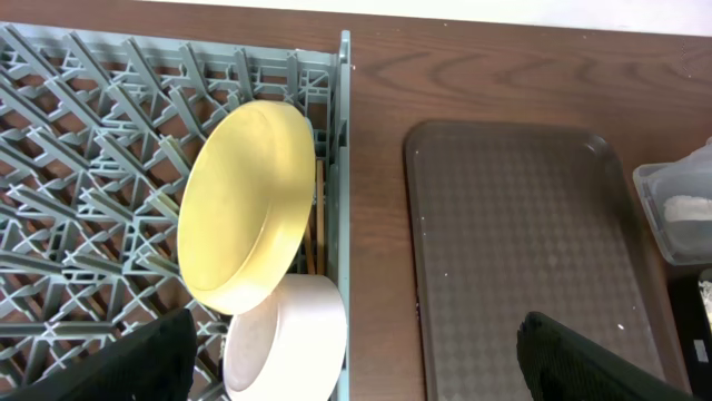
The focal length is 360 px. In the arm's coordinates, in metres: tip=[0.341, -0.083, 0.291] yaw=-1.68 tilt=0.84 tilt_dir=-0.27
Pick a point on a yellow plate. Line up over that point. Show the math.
Yellow plate: at (246, 205)
Spot straight below the gripper: (315, 335)
Offset right in the picture: about -0.055 m
Offset up in the picture: about 0.090 m
Picture right, in the arm's axes = (cos(yaw), sin(yaw)) = (cos(-1.68), sin(-1.68)) = (-0.109, -0.994)
Picture up, in the arm's axes = (-sin(yaw), cos(yaw)) = (0.994, -0.109)
Move = offset right * picture right + offset up * picture up = -0.055 * (-0.109, -0.994) + 0.090 * (0.994, -0.109) = (0.095, 0.045) m
Target = tip + move = (0.341, -0.083) + (0.095, 0.045) = (0.436, -0.038) m
Distance to move = sqrt(0.095^2 + 0.045^2) = 0.105 m
Lined up before the move (within 0.02 m)? 0.105 >= 0.02, so no
